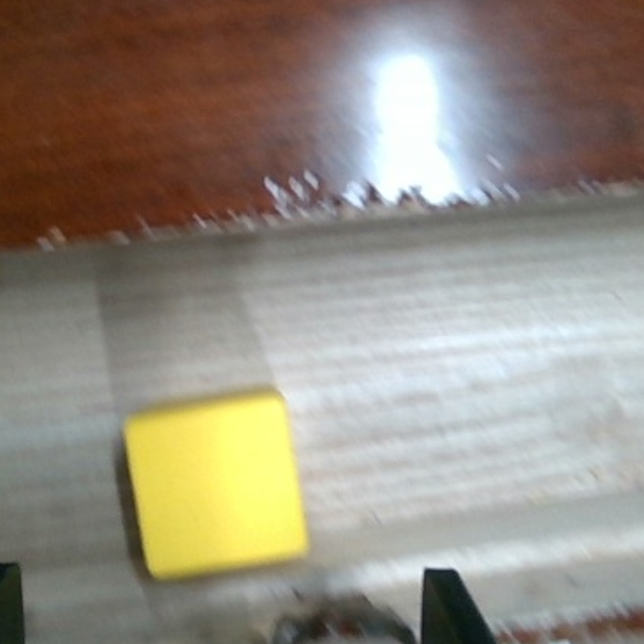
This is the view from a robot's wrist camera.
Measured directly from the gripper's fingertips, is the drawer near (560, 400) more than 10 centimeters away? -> Yes
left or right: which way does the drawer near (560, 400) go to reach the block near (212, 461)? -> Left
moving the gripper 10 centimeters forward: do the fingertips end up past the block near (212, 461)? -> Yes
